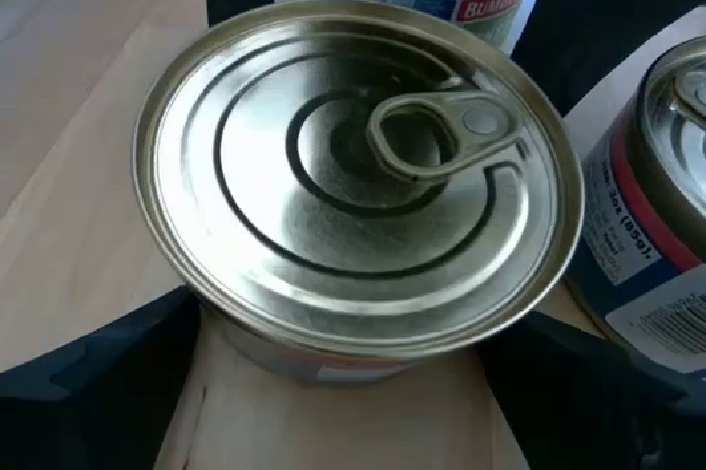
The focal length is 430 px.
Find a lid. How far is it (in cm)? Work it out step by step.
Position in the image: (360, 185)
Opposite edges: (136, 162), (581, 193)
Span in the image = √((581 − 136)² + (193 − 162)²) = 446 px
Physical span ≈ 8.3 cm
Distance = focal length × physical span / span in the image = 430 × 8.3 / 446 = 8.0 cm
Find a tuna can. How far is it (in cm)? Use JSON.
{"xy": [644, 272], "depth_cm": 9.0}
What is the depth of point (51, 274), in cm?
11.4
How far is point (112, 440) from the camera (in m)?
0.065
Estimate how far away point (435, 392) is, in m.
0.100
